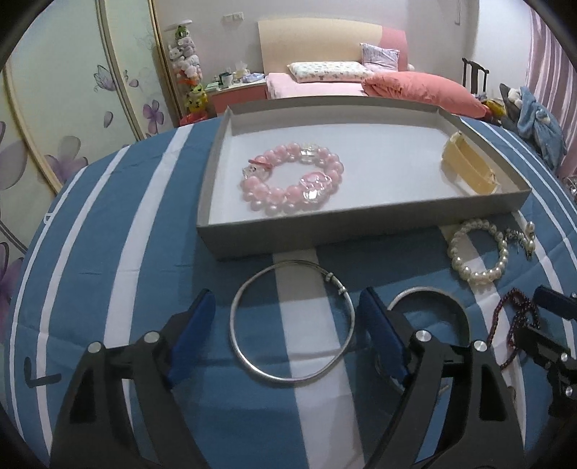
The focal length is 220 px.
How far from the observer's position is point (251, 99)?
5.105ft

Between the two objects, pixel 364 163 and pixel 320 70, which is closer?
pixel 364 163

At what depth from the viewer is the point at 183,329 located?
7.8 cm

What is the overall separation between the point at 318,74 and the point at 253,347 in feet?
5.837

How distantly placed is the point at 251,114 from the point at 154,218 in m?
0.174

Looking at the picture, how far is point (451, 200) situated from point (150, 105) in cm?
182.9

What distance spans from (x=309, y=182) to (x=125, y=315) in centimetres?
17.1

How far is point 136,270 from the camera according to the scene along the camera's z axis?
0.141 meters

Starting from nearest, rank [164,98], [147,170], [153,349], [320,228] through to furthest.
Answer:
[153,349] → [320,228] → [147,170] → [164,98]

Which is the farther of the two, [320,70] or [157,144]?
[320,70]

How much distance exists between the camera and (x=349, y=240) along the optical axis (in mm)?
142

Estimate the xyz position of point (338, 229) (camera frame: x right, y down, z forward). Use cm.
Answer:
(3.0, -0.3, 12.9)

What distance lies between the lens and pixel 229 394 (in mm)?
91

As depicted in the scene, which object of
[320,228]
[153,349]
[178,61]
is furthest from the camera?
[178,61]

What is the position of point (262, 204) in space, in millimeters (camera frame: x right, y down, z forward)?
(-19, -23, 167)

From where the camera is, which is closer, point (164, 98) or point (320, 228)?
point (320, 228)

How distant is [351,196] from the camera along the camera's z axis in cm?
17.0

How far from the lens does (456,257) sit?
0.404 ft

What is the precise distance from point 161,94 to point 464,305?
6.929 ft

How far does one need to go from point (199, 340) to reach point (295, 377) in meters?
0.051

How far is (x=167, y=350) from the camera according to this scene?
0.067 metres

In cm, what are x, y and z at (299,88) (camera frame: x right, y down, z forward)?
(7.6, -100.8, 127.8)

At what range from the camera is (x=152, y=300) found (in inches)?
4.96
